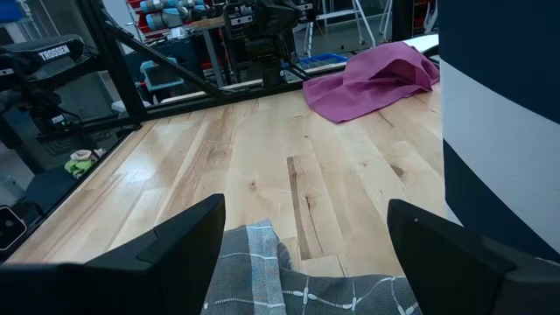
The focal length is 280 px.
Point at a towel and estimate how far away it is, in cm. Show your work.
Position in the image: (389, 73)
Opposite edges: (308, 103), (428, 59)
Apparent span = √((428 − 308)² + (103 − 59)²) = 128 px
Actual span ≈ 23.0 cm
Distance = focal length × actual span / apparent span = 280 × 23.0 / 128 = 50.3 cm
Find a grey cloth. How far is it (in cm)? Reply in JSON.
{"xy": [257, 287], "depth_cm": 19.1}
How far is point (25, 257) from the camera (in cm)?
31.9
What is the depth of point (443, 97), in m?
0.19
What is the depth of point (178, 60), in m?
1.68
